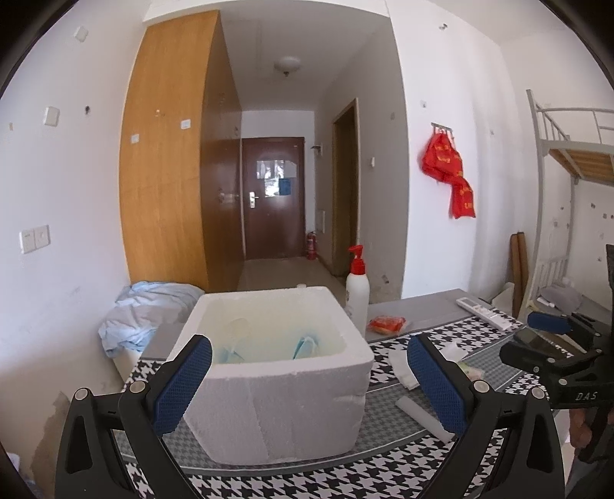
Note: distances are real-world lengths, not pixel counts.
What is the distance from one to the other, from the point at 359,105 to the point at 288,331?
2.233 metres

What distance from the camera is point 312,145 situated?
11.599ft

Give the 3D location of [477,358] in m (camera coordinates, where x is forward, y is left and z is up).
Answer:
(0.361, -0.341, -0.184)

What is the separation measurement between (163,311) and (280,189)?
3046mm

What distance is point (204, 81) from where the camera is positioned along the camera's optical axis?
0.998 meters

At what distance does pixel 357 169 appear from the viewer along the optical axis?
212.8cm

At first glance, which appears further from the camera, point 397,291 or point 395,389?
point 397,291

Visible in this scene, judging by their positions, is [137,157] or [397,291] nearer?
[137,157]

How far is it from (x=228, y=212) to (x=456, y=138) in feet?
7.193

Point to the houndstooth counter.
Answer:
(403, 465)

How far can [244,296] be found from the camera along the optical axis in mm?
311

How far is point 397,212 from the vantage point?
4.970 feet

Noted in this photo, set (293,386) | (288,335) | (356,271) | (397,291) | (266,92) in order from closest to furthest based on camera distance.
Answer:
(293,386), (288,335), (356,271), (397,291), (266,92)

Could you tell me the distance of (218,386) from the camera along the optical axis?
0.515 ft

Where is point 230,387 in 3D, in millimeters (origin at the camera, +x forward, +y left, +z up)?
(159, 60, -92)

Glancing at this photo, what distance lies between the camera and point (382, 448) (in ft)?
0.735

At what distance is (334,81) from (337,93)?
8.39 inches

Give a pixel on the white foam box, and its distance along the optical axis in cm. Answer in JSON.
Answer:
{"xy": [280, 387], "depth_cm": 16.7}

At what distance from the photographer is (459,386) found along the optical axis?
2.45 inches
